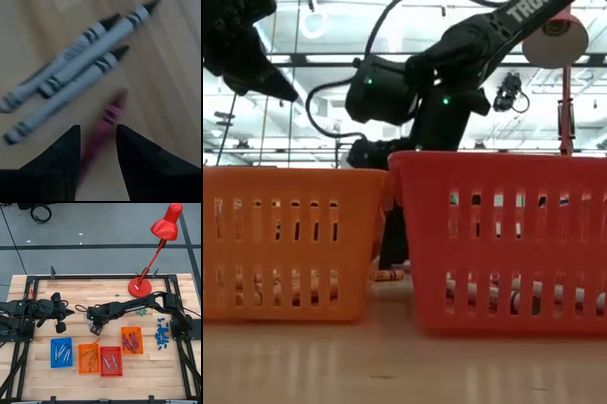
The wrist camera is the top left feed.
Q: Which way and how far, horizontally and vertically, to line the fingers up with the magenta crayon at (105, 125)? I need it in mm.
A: 5 millimeters to the right, 2 millimeters up
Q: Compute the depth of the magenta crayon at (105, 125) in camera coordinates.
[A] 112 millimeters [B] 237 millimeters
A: A
